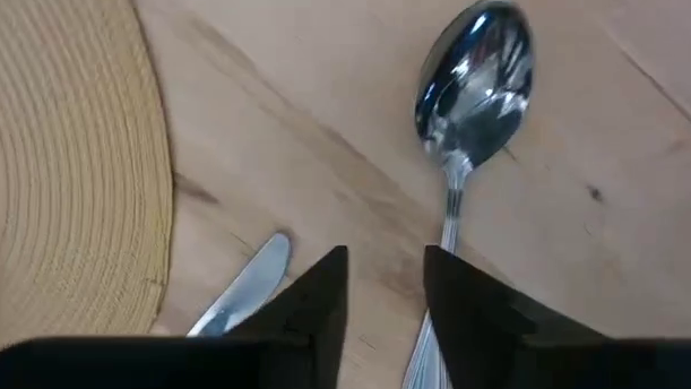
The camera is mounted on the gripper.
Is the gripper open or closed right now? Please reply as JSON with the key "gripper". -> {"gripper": "open"}
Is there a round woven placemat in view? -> Yes, part of a round woven placemat is in view on the left.
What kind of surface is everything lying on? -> Everything is lying on a light wooden surface, like a tabletop.
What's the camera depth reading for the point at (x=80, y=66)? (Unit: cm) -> 15.0
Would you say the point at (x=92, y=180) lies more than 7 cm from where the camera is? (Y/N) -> Y
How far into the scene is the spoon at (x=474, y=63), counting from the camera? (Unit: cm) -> 11.5
